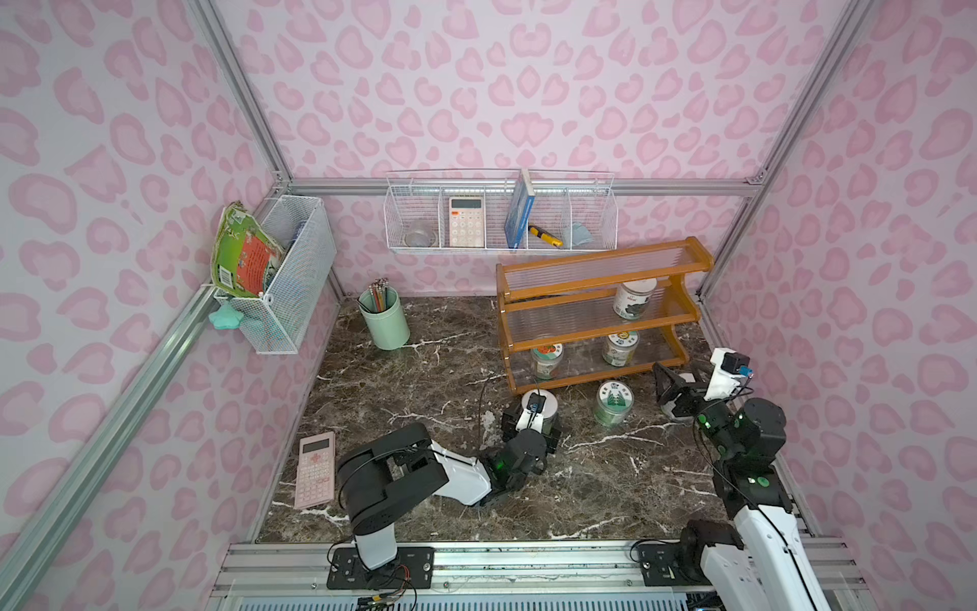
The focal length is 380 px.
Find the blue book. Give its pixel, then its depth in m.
(519, 211), 0.896 m
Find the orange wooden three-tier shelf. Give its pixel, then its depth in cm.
(596, 315), 112.4 cm
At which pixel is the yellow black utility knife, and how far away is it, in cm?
(542, 235), 97.2 cm
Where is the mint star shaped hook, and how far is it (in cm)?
(224, 317), 63.6 cm
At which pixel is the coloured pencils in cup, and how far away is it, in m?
(378, 289), 1.002 m
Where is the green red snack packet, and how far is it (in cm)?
(244, 257), 74.8 cm
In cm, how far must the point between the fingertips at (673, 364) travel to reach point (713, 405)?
11.9
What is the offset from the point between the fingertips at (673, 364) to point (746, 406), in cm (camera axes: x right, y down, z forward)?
2.7, 4.4, -18.3
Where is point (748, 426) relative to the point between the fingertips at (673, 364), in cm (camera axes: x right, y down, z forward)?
2.2, 7.2, -19.4
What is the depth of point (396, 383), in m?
1.029
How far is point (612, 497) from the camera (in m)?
0.837
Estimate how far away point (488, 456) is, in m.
0.723
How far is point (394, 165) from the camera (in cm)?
95.1
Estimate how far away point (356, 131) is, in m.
0.883
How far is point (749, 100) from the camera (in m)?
0.841
